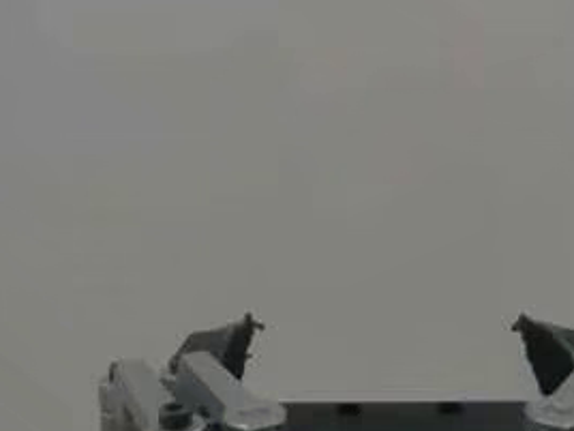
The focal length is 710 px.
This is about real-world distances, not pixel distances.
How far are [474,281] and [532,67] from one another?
0.205 meters

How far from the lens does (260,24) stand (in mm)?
599

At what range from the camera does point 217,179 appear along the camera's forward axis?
59.9 cm

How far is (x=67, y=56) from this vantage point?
0.582 meters

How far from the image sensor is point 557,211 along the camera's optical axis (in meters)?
0.637

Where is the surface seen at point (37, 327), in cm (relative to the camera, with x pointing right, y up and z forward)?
(-19.7, -8.7, 58.6)

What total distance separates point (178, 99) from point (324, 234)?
0.168 meters

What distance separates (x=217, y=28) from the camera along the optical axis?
23.43 inches

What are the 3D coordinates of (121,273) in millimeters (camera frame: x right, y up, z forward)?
(-133, -46, 592)

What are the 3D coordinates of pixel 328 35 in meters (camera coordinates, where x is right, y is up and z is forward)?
(0.037, 0.158, 0.609)

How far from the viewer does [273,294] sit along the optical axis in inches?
23.98

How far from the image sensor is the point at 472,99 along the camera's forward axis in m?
0.627

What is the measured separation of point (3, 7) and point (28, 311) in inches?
9.59

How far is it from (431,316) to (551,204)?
0.502 ft

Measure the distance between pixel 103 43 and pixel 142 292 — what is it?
0.205m

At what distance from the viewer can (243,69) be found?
59.9 cm

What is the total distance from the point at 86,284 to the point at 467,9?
407 mm

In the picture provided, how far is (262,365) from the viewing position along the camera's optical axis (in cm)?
61.6
